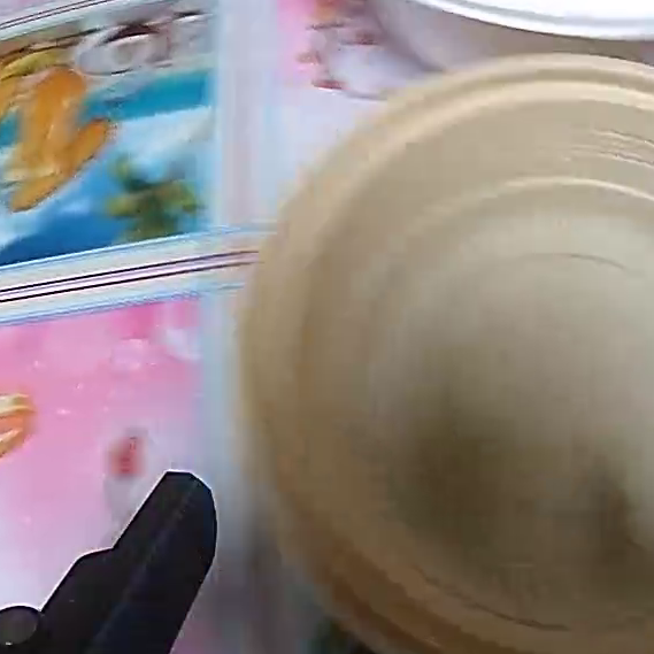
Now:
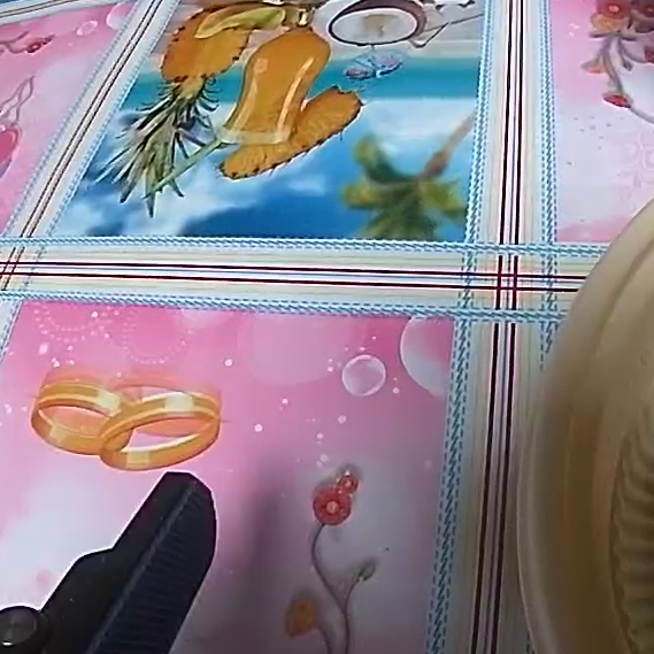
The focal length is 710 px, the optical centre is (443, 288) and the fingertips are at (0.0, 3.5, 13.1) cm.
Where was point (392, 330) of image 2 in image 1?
[151, 314]
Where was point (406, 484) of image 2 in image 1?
[178, 436]
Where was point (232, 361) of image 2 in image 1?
[37, 363]
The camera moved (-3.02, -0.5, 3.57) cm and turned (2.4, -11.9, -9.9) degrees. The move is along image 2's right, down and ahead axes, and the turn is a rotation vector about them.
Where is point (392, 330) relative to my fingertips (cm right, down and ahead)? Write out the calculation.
Match in image 1: (151, 314)
Lens distortion: too large to triangulate
Depth by eye ≈ 16.5 cm
Right of the camera = (x - centre x) · depth / focal length = (392 - 443) · 16.5 / 710 = -1.2 cm
Down from the camera = (y - centre y) · depth / focal length = (330 - 288) · 16.5 / 710 = 1.0 cm
Offset = (right, down, depth) - fingertips = (-1.2, 1.0, 16.5) - (0.0, 3.5, 13.1) = (-1.2, -2.5, 3.4) cm
Between the fingers? no
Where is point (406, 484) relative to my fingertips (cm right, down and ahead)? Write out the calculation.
Match in image 1: (178, 436)
Lens distortion: too large to triangulate
Depth by eye ≈ 14.4 cm
Right of the camera = (x - centre x) · depth / focal length = (406 - 443) · 14.4 / 710 = -0.8 cm
Down from the camera = (y - centre y) · depth / focal length = (484 - 288) · 14.4 / 710 = 4.0 cm
Offset = (right, down, depth) - fingertips = (-0.8, 4.0, 14.4) - (0.0, 3.5, 13.1) = (-0.8, 0.5, 1.3) cm
Between the fingers? maybe
